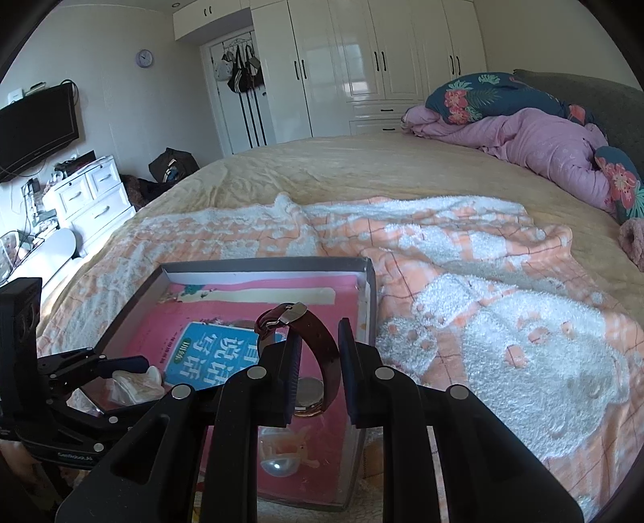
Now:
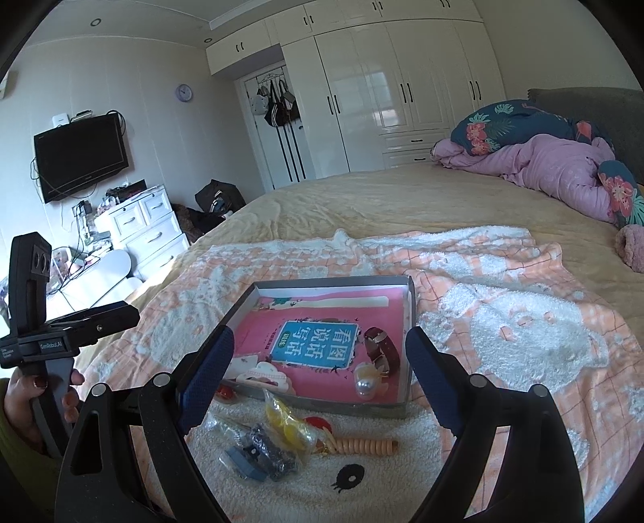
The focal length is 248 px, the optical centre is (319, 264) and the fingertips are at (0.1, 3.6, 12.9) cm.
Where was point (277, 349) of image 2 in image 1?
[173, 366]
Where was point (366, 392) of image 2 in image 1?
[277, 476]
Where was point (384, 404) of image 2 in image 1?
[313, 502]
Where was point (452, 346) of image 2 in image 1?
[435, 381]
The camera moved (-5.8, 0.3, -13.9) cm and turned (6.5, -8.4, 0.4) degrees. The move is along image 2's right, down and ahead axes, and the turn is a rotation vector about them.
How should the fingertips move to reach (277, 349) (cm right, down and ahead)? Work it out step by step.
In image 1: (173, 366)
Lens distortion: too large to triangulate
Estimated depth ≈ 35.7 cm
Right of the camera ≈ -6.4 cm
Down from the camera ≈ 12.9 cm
From the fingertips = (right, down, depth) - fingertips = (-6.4, 12.9, 35.7) - (0.1, 3.6, 12.9) = (-6.5, 9.3, 22.8) cm
Between the fingers? no
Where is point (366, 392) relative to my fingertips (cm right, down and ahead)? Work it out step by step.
In image 1: (277, 476)
Lens distortion: too large to triangulate
Estimated depth ≈ 23.3 cm
Right of the camera ≈ 4.9 cm
Down from the camera ≈ 13.5 cm
From the fingertips = (right, down, depth) - fingertips = (4.9, 13.5, 23.3) - (0.1, 3.6, 12.9) = (4.8, 9.9, 10.4) cm
Between the fingers? no
